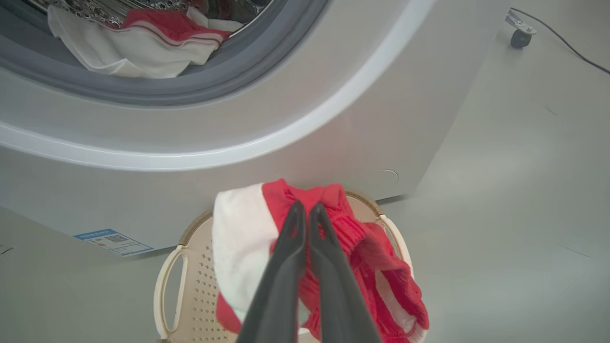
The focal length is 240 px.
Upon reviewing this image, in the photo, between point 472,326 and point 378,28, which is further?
point 472,326

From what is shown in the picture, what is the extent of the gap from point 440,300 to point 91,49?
2.027 ft

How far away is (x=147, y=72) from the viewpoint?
0.238 m

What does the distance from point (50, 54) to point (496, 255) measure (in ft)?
2.533

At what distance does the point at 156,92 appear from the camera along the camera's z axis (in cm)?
25.3

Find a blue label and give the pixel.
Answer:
(114, 241)

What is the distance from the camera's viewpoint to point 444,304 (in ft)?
1.400

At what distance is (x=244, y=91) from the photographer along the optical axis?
0.853 feet

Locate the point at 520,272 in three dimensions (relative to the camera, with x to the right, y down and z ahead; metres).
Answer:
(0.466, 0.219, 0.480)

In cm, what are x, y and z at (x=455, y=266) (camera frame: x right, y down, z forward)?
(31.2, 19.7, 47.2)

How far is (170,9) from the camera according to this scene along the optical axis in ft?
0.654

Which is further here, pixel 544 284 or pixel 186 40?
pixel 544 284

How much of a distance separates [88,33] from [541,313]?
2.688ft

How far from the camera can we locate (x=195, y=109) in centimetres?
26.5

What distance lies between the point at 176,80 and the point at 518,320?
2.291 feet

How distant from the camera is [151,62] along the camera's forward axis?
231 millimetres

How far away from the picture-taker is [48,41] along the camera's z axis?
0.635 ft

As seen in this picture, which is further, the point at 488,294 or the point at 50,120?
the point at 488,294
